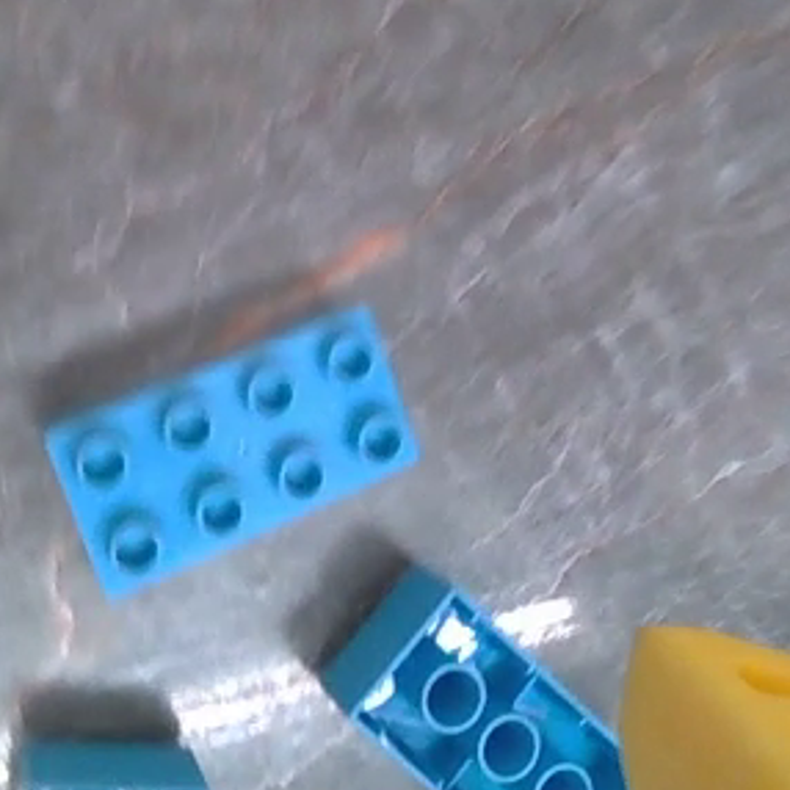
Question: Not the length, the width: how wide is the longer light blue plastic brick at pixel (197, 465)?
Answer: 3.1 centimetres

Question: Let me know the length of the longer light blue plastic brick at pixel (197, 465).
Answer: 6.2 centimetres

Question: How far is the longer light blue plastic brick at pixel (197, 465) from where the picture was taken?
Answer: 19.4 centimetres

